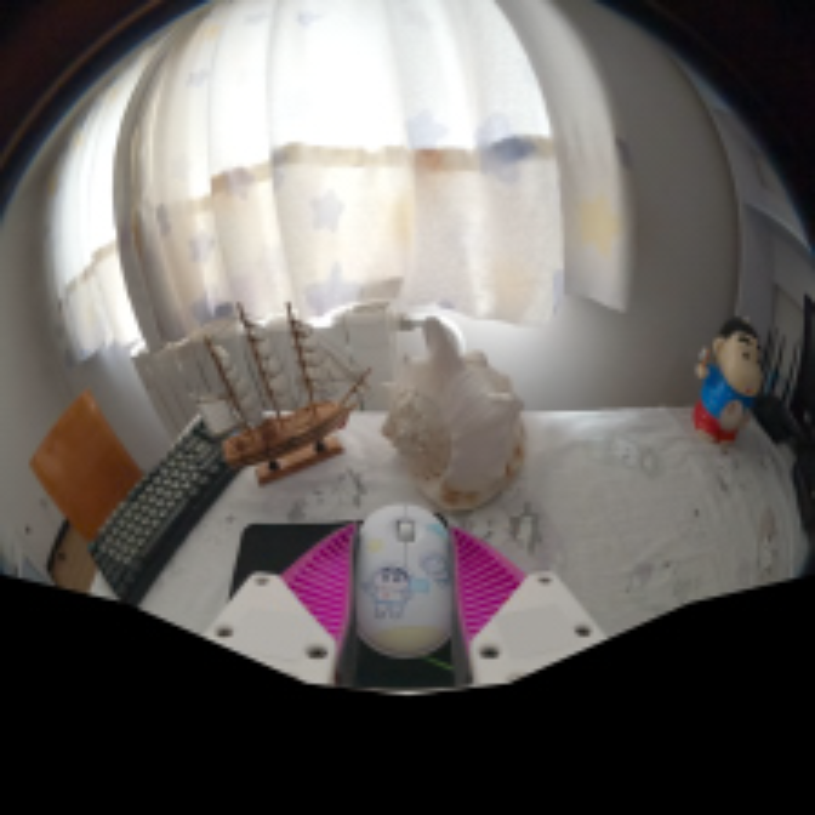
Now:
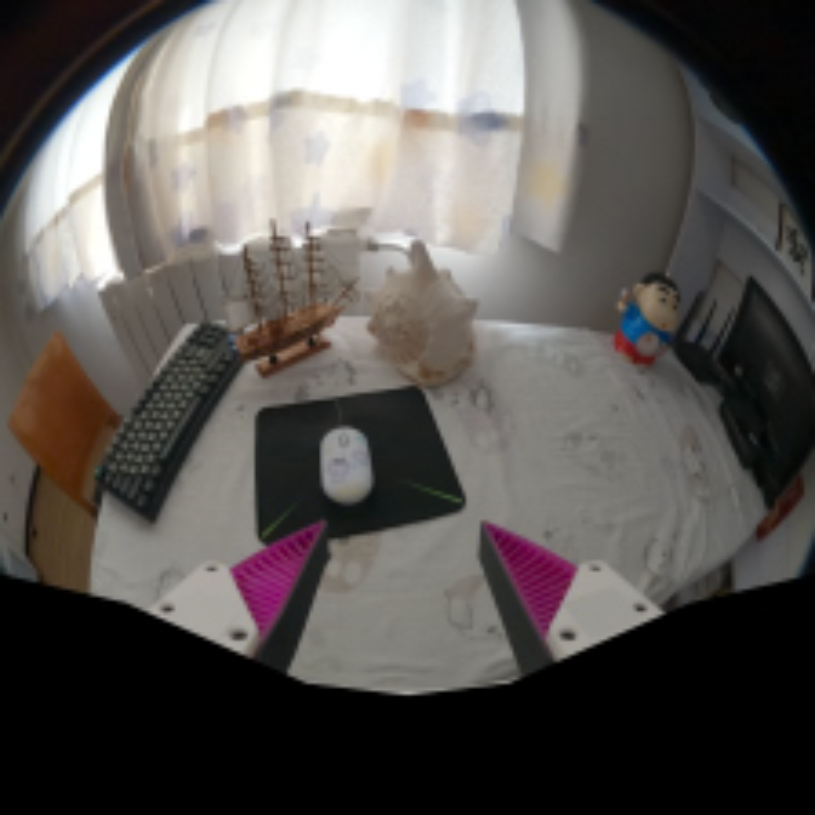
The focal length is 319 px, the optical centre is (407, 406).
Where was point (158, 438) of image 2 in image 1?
[143, 533]
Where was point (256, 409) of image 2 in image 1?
[244, 523]
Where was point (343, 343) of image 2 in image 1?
[358, 449]
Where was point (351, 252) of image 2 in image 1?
[380, 333]
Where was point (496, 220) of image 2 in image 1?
[545, 278]
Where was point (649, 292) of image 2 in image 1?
[730, 347]
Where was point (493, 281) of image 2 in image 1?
[553, 356]
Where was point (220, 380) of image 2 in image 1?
[212, 483]
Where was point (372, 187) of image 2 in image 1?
[400, 252]
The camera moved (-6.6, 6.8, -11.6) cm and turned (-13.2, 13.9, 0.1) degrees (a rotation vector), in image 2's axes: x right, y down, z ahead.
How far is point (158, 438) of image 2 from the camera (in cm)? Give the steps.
In image 1: (143, 533)
Lens distortion: too large to triangulate
Depth ≈ 32.8 cm
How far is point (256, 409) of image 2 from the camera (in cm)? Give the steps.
In image 1: (244, 523)
Lens distortion: too large to triangulate
Depth ≈ 42.6 cm
